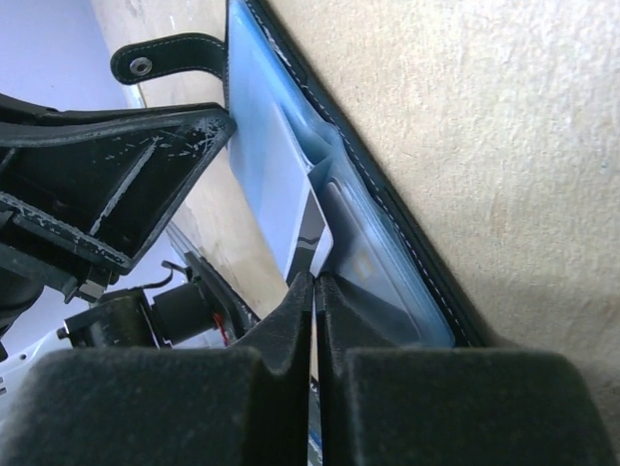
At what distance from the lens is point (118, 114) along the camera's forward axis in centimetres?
18.2

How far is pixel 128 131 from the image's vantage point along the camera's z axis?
0.545 feet

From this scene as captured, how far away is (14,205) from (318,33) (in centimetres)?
13.2

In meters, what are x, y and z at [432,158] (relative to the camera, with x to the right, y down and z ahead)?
(0.030, -0.018, 0.094)

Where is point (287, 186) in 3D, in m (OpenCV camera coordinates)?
(-0.009, -0.018, 0.151)

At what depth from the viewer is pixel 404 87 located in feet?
0.309

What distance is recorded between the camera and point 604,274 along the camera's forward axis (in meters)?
0.068

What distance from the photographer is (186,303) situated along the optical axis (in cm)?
44.3

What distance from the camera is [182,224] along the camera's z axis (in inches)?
21.79

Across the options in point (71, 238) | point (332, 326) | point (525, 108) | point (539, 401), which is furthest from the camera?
point (71, 238)

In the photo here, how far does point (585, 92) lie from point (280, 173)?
0.109 meters

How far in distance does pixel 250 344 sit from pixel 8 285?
0.501ft

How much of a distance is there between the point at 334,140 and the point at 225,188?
0.171 metres

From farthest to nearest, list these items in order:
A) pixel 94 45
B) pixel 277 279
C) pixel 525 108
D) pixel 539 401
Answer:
pixel 94 45
pixel 277 279
pixel 525 108
pixel 539 401

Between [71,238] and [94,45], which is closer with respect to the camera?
[71,238]

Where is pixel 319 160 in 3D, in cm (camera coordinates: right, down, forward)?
(0.3, -2.3, 12.4)

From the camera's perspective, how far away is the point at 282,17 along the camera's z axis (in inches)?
5.16

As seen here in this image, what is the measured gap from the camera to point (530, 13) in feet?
0.209

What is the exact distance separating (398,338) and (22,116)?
0.184 m

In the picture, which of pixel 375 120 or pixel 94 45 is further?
pixel 94 45

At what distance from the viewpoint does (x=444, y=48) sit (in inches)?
3.16

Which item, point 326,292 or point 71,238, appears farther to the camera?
point 71,238

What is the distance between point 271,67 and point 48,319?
733 millimetres
